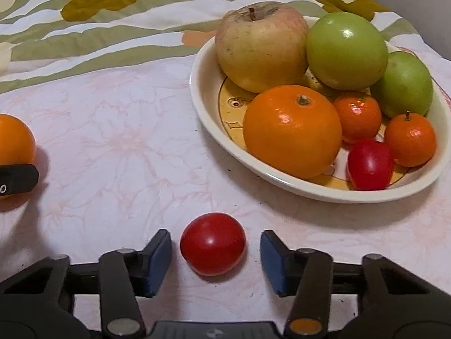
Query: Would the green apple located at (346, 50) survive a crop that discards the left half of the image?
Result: yes
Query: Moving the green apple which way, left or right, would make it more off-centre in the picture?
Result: right
